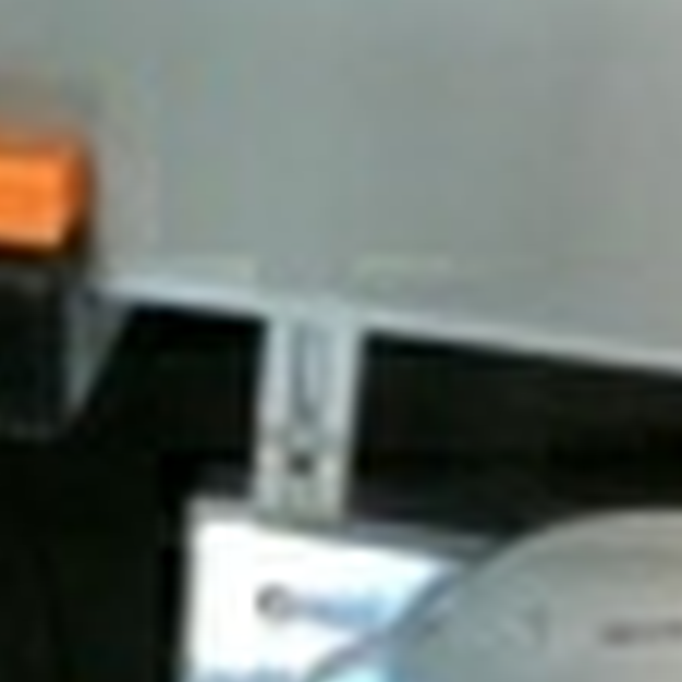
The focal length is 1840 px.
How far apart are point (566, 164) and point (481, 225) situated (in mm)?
17

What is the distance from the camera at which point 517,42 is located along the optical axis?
0.977 feet

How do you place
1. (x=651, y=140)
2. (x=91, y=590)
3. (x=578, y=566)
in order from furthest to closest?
(x=91, y=590) > (x=578, y=566) > (x=651, y=140)

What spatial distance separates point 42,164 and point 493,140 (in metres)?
0.074

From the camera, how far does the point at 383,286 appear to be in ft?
1.041

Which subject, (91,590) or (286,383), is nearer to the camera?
(286,383)

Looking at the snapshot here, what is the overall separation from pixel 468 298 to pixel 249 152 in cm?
4.5

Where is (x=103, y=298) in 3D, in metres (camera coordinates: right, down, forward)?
(-0.042, -0.008, 0.328)

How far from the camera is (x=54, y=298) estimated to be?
1.010 ft

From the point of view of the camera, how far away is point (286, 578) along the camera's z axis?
463mm

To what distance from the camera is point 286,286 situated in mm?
320

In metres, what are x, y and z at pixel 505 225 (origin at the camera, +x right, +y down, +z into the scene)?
(0.027, -0.019, 0.310)

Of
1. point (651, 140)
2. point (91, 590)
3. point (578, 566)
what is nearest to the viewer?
point (651, 140)

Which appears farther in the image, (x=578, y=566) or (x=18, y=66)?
(x=578, y=566)

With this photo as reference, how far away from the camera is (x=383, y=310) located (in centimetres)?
32.0

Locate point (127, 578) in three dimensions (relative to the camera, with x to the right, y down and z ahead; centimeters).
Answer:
(-10.4, 11.6, 89.4)

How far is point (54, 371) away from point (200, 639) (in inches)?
6.85

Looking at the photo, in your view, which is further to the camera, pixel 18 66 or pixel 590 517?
pixel 590 517

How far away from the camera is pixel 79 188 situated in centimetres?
31.3

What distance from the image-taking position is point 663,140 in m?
0.301

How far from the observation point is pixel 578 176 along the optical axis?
1.000 feet

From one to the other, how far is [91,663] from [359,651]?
49.0 centimetres

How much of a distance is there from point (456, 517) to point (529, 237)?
0.161 meters
